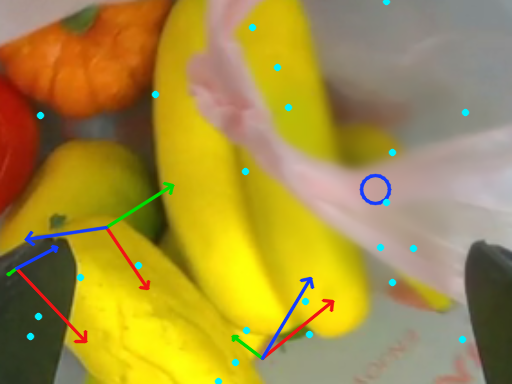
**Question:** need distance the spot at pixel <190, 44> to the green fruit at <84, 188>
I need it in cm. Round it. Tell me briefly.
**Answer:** About 7 centimetres.

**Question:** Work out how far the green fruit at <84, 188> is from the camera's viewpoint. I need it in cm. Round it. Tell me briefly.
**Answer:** Roughly 28 centimetres.

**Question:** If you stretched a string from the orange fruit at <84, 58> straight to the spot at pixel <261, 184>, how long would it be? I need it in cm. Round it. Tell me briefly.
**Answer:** They're about 10 centimetres apart.

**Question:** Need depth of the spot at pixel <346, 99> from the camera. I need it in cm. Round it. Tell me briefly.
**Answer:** Around 33 centimetres.

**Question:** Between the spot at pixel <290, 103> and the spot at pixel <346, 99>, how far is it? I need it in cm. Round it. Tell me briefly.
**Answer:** I'd say 9 centimetres.

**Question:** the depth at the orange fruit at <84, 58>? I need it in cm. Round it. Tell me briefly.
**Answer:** Maybe 28 centimetres.

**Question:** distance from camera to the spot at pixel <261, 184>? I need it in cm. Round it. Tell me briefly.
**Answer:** Approximately 25 centimetres.

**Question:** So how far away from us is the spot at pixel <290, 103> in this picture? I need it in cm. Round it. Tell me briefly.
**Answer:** 24 centimetres, roughly.

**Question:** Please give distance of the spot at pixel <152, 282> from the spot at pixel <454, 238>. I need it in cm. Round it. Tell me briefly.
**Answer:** Roughly 12 centimetres in a straight line.

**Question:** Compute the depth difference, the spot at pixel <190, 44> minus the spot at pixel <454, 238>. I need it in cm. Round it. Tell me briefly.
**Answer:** Estimated 11 centimetres.

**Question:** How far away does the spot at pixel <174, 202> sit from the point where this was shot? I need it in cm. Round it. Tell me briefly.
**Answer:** Roughly 27 centimetres.

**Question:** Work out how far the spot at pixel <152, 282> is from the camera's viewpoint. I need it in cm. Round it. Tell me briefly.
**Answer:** Approximately 25 centimetres.

